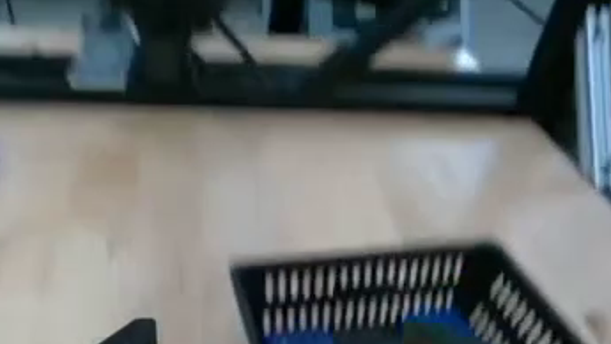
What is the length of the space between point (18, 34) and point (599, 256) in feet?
1.867

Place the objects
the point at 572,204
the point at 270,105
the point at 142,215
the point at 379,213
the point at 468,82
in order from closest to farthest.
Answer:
the point at 142,215, the point at 379,213, the point at 572,204, the point at 270,105, the point at 468,82

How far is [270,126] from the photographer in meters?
0.517

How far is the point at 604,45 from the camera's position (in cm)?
53.9

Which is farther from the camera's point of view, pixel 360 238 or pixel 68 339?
pixel 360 238

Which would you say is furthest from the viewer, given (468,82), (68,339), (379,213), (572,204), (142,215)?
(468,82)

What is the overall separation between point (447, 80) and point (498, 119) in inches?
2.51

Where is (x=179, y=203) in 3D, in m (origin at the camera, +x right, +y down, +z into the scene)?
(-0.091, 0.022, 0.407)

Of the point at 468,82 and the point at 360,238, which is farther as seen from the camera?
the point at 468,82

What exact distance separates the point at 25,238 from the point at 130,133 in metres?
0.149

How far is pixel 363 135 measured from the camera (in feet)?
1.721

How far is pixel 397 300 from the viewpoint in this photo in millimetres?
325

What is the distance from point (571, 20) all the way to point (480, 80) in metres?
0.097

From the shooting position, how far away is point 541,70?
22.48 inches

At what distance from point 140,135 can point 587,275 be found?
13.67 inches

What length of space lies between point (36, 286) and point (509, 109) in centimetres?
45.9

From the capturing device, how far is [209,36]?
2.037 ft

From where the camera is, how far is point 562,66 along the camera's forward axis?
1.845ft

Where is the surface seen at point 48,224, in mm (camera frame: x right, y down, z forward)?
(-173, 34, 365)

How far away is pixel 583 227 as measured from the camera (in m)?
0.455

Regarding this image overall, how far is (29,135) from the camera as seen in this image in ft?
1.476

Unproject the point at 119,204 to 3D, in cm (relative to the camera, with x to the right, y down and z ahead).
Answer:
(-13.2, 2.3, 39.5)

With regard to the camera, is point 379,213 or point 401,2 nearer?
point 379,213
